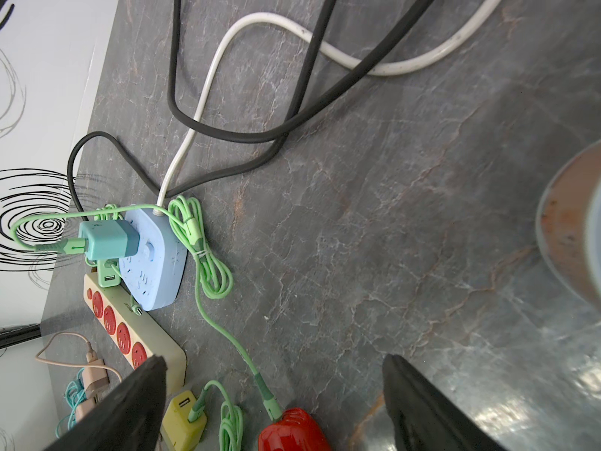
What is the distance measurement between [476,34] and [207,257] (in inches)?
8.96

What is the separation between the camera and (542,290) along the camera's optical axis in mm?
124

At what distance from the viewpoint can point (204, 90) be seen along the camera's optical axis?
23.6cm

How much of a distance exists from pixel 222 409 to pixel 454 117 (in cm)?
27.9

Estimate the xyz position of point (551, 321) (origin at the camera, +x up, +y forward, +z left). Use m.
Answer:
(-0.039, 0.123, -0.109)

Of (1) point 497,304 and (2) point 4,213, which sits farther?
(2) point 4,213

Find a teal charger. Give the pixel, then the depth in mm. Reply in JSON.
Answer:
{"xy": [109, 238], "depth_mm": 238}

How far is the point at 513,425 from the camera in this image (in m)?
0.131

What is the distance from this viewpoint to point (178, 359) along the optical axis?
269 mm

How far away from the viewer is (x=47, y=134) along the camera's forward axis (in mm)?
422

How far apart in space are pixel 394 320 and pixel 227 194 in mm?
164

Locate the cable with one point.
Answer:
(226, 336)

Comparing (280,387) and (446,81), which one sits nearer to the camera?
(446,81)

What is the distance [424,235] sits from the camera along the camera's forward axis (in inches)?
5.80

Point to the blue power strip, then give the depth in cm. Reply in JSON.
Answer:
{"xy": [152, 269], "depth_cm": 25.2}

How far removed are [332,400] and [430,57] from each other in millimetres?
205

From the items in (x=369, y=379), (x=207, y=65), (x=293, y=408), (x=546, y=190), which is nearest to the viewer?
(x=546, y=190)

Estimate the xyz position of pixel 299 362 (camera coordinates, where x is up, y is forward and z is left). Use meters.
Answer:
(-0.098, 0.195, 0.002)

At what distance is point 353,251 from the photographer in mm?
169

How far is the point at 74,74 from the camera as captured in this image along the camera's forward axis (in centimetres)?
39.0
